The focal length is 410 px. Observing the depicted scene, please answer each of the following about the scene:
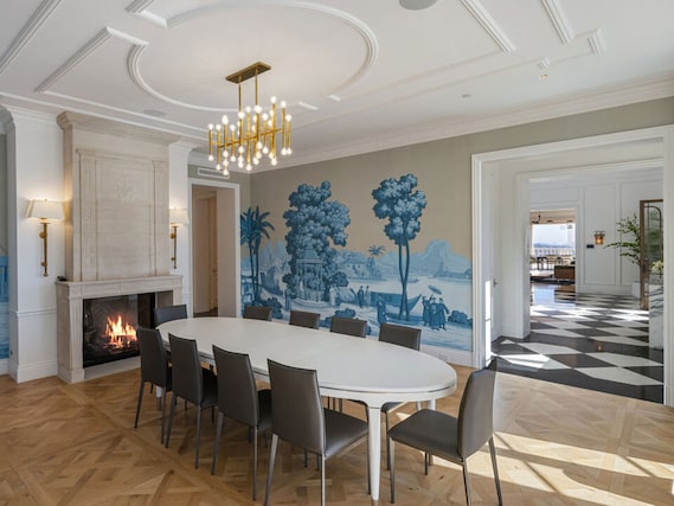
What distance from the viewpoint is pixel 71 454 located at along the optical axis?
3.10 metres

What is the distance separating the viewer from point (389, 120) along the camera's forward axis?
4.88 m

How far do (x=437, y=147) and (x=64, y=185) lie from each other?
4.45 m

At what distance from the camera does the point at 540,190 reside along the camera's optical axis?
1175cm

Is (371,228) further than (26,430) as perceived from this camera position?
Yes

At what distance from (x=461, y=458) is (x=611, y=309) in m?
8.27

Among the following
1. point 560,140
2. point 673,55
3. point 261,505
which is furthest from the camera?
point 560,140

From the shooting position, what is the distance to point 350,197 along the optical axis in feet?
20.1

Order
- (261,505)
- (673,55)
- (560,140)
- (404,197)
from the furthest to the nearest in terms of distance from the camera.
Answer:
(404,197) > (560,140) > (673,55) > (261,505)

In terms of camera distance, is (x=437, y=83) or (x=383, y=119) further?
(x=383, y=119)

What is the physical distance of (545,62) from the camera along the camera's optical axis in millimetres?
3290

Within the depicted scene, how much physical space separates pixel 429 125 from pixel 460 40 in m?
2.04

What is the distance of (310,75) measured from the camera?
3666 mm

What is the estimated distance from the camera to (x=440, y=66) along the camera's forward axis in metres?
3.46

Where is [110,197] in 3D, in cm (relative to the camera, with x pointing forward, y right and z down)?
(504, -270, -67)

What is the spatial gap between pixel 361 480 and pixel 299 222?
4.66 m

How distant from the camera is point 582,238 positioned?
11.2 meters

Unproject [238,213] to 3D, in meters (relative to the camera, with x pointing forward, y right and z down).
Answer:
(7.43, -1.74, -0.70)

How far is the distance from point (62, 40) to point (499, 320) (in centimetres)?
625

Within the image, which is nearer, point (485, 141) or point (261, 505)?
point (261, 505)

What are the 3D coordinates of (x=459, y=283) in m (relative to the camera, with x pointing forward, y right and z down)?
(5.04, 1.50, 0.38)

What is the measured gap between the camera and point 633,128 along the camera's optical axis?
3.82m

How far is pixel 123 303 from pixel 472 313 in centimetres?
437
